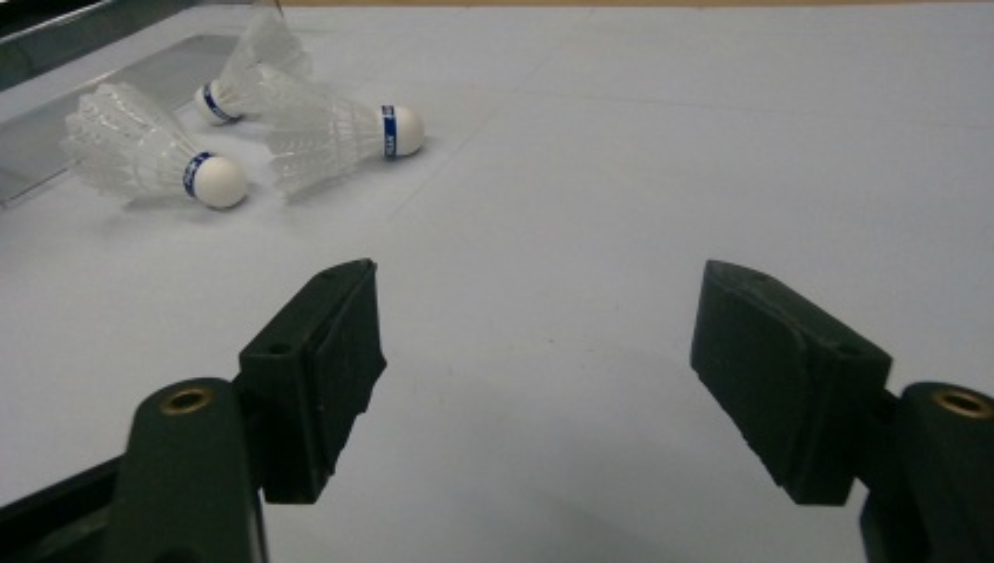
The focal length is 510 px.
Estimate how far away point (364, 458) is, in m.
0.151
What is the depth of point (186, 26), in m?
0.542
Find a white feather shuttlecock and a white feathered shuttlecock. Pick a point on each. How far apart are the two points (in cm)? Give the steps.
White feather shuttlecock: pixel (137, 158), depth: about 25.0 cm
White feathered shuttlecock: pixel (329, 132), depth: about 24.6 cm
Difference in the image plane: about 9.8 cm
Depth difference = 25.0 - 24.6 = 0.4 cm
Straight-line distance = sqrt(difference in the image plane^2 + depth difference^2) = sqrt(9.8^2 + 0.4^2) = 9.8 cm
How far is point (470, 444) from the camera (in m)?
0.150
